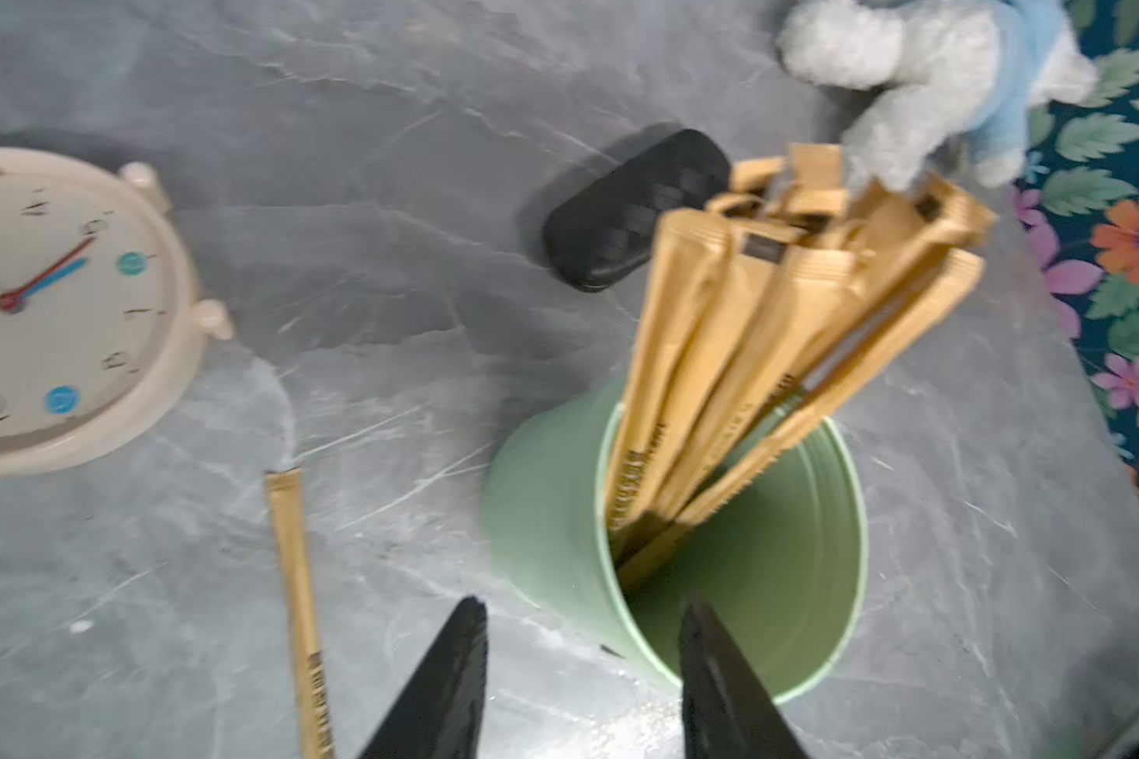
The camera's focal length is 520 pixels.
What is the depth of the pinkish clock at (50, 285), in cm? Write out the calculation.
Real size ≈ 12.7 cm
Edge pixels: (50, 154), (50, 469)
Size in the image = 469 − 154 = 315 px
Depth = focal length × real size / size in the image = 520 × 12.7 / 315 = 21.0 cm
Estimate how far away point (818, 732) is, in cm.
32.1
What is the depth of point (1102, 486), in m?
0.502
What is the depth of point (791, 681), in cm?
16.3
